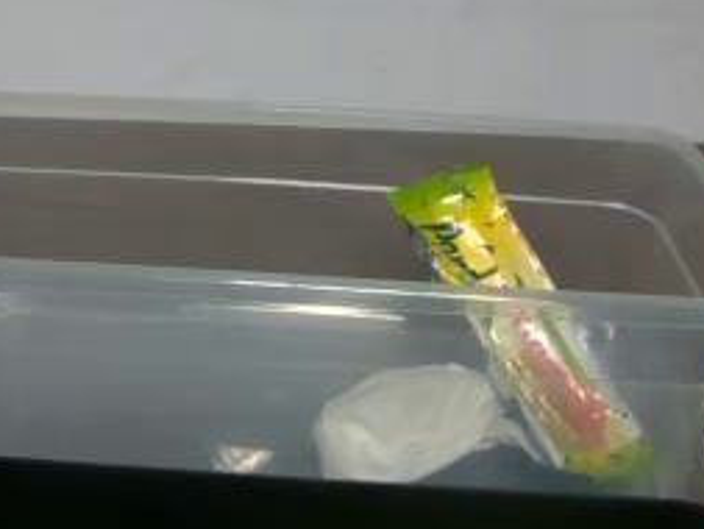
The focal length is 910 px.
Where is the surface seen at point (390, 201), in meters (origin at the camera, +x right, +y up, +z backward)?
(0.015, 0.024, -0.356)

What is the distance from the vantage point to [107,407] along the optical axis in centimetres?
31.0

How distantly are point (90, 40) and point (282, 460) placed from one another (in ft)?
1.22

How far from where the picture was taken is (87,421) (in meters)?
0.32

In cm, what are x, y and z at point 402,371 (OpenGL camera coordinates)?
(1.5, -3.4, -29.2)

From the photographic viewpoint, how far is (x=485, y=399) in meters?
0.31

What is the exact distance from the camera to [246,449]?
0.32 meters

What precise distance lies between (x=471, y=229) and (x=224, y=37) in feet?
1.00

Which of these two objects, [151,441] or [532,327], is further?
[151,441]

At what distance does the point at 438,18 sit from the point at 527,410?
13.42 inches

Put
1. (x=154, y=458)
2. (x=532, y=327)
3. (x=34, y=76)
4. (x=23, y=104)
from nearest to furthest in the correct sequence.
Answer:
(x=532, y=327) → (x=154, y=458) → (x=23, y=104) → (x=34, y=76)

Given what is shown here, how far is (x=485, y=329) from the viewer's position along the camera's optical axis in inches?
10.88

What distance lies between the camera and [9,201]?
38.9 cm

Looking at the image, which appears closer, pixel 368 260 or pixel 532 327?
pixel 532 327

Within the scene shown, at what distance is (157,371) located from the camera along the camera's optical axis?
0.30m

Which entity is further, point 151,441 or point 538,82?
point 538,82

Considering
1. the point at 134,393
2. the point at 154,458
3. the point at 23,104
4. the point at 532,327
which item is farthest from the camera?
the point at 23,104

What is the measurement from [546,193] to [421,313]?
5.09 inches

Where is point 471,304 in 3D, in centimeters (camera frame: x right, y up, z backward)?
(3.4, -1.2, -26.8)

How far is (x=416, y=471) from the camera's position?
0.31 metres

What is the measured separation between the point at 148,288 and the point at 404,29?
36.1 centimetres

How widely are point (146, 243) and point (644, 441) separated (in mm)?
222

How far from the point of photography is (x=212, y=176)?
1.267ft
